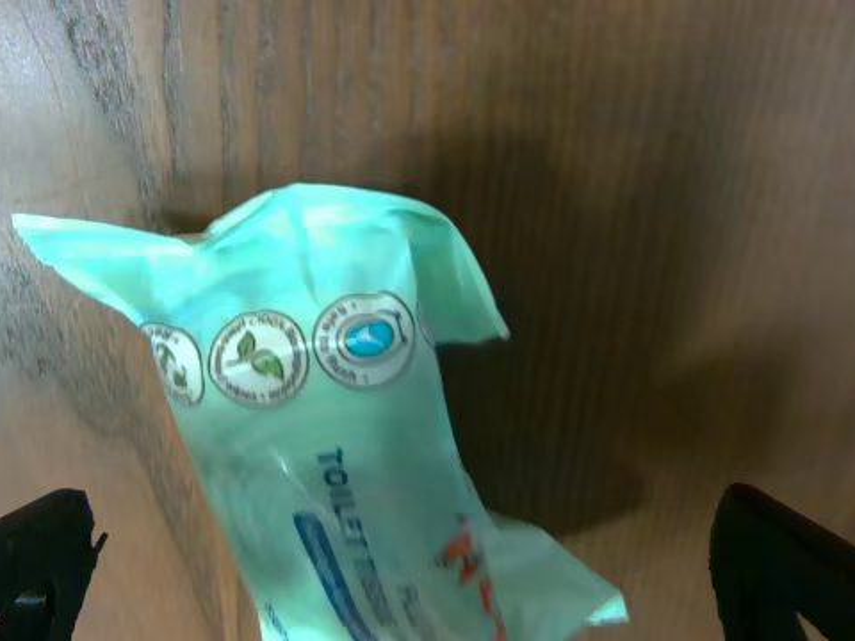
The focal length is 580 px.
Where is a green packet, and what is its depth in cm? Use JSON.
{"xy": [294, 308], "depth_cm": 8.1}
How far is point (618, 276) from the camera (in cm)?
13.4
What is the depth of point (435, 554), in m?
0.091
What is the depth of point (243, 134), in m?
0.112
